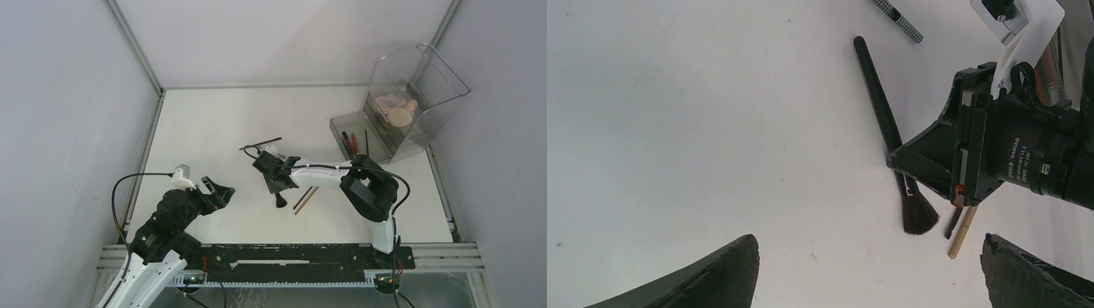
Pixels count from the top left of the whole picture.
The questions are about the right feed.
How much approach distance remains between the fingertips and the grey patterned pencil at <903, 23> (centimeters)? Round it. 30 cm
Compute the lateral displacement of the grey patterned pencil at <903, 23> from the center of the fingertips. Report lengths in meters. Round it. right 0.03 m
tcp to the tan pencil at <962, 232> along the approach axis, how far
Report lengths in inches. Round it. 6 in
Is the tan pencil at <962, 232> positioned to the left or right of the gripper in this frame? right
